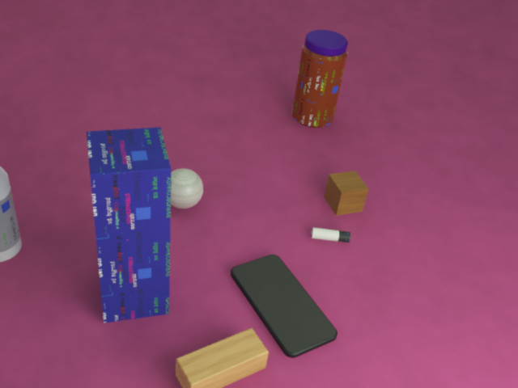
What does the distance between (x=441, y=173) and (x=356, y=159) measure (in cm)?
13.4

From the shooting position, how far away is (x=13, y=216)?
0.69 metres

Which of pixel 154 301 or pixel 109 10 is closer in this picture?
pixel 154 301

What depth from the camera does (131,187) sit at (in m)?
0.55

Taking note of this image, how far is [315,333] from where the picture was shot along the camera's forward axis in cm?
66.6

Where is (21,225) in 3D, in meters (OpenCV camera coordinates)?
(-0.300, 0.039, 0.761)

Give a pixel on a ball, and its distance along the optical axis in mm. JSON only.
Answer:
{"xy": [185, 188], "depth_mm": 781}

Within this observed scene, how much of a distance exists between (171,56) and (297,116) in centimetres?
30.6

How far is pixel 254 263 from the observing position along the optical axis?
29.14 inches

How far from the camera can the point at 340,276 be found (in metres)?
0.75

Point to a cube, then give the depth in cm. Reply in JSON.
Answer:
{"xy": [346, 192], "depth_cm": 81.5}

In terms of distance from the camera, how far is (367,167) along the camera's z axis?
935 mm

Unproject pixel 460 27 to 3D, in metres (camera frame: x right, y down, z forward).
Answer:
(0.473, -0.389, 1.412)

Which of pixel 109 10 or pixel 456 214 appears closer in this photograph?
pixel 456 214

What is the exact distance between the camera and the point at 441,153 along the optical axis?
987 millimetres

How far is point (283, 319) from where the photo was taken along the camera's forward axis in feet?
2.22

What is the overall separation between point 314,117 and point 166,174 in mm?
486

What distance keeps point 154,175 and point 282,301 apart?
24.0 centimetres
